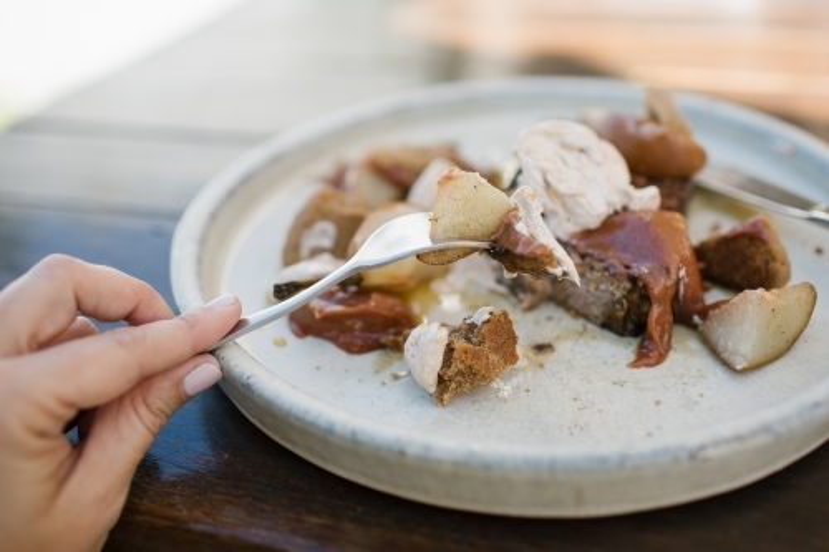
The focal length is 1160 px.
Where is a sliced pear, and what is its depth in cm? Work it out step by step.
Pixel: (760, 325)
Edges: (710, 347), (816, 297)
Size in pixels = sqrt((816 - 710)^2 + (347 - 297)^2) = 117 px
True size ≈ 3.9 cm
Depth = focal length * true size / size in pixels = 1160 * 3.9 / 117 = 38.7 cm
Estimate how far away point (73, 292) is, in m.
0.35
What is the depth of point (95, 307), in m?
0.36
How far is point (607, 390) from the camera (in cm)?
38.0
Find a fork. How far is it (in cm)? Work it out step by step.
Pixel: (365, 259)
Edges: (209, 348), (488, 242)
Size in pixels = sqrt((488 - 209)^2 + (348 - 242)^2) = 298 px
True size ≈ 10.0 cm
Depth = focal length * true size / size in pixels = 1160 * 10.0 / 298 = 38.9 cm
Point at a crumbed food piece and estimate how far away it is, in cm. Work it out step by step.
Pixel: (461, 353)
Edges: (412, 372), (514, 334)
Size in pixels = sqrt((514 - 412)^2 + (372 - 334)^2) = 109 px
True size ≈ 3.5 cm
Depth = focal length * true size / size in pixels = 1160 * 3.5 / 109 = 37.2 cm
